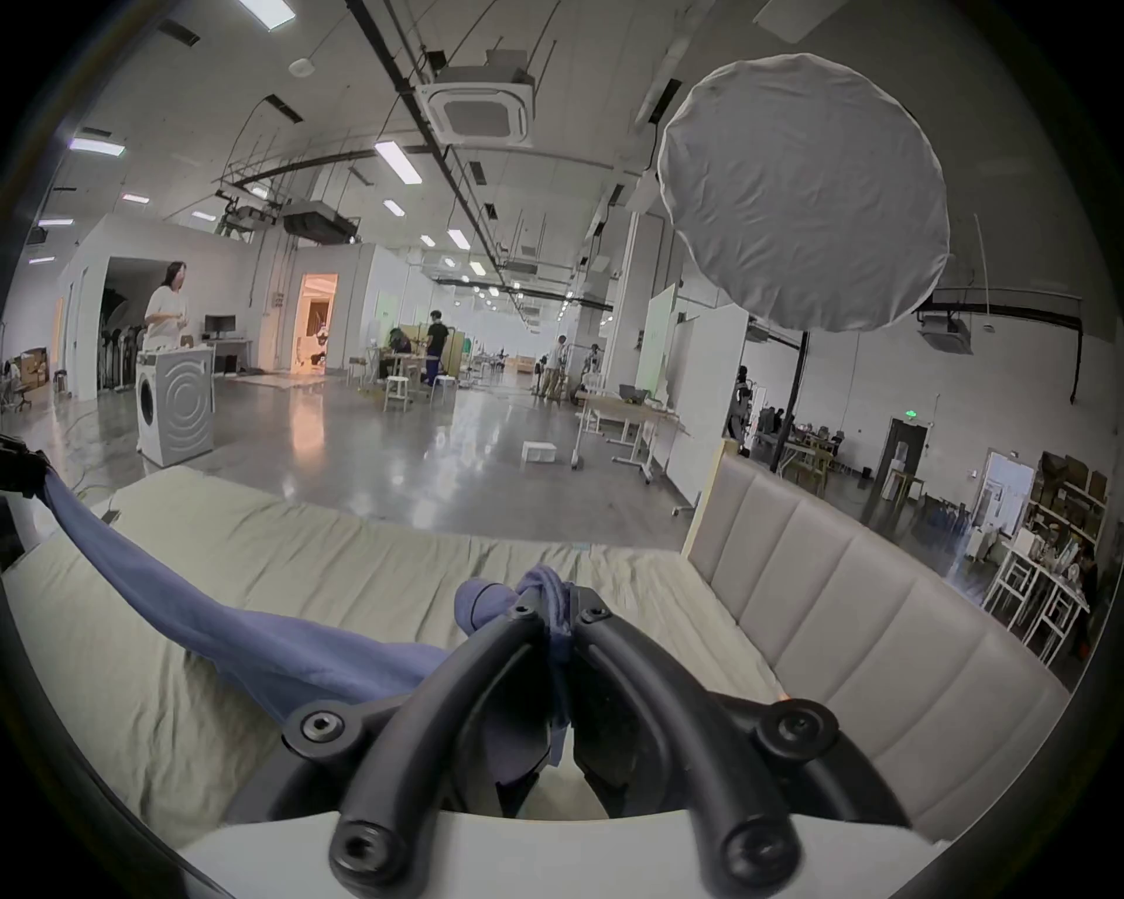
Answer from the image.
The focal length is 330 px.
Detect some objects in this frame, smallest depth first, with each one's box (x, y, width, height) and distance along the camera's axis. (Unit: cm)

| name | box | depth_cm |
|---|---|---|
| white partition board | [666, 304, 83, 201] | 267.2 |
| white box | [522, 441, 35, 21] | 319.3 |
| white partition board | [635, 284, 41, 112] | 386.0 |
| white stool | [384, 376, 25, 35] | 491.1 |

